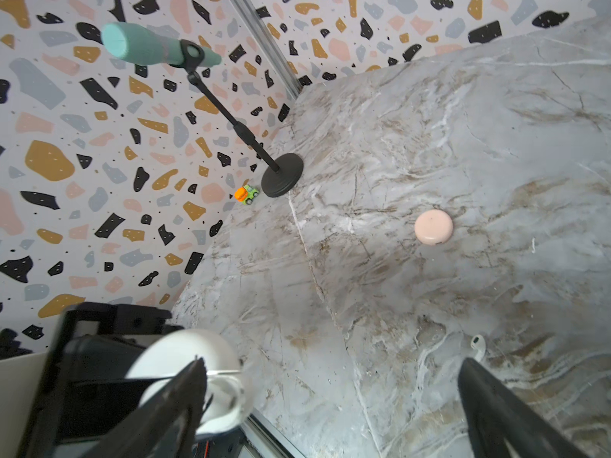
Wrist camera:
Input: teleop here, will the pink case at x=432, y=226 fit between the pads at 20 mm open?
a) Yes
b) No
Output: b) No
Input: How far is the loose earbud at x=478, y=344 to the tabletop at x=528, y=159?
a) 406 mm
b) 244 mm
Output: b) 244 mm
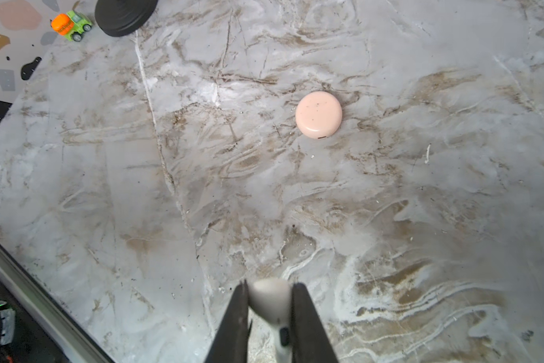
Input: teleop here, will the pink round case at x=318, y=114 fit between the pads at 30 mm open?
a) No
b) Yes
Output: a) No
